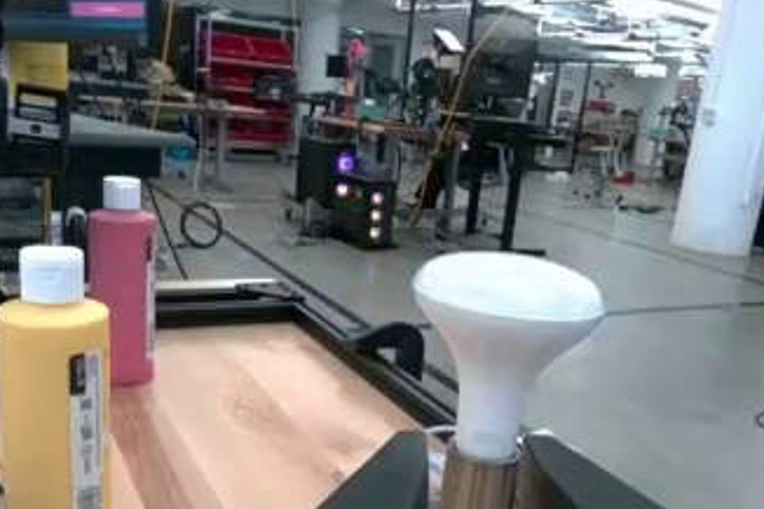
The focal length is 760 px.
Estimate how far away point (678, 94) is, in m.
6.352
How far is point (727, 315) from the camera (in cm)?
476.5
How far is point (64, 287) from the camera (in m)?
0.343
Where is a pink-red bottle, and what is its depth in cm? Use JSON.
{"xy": [125, 224], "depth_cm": 57.6}
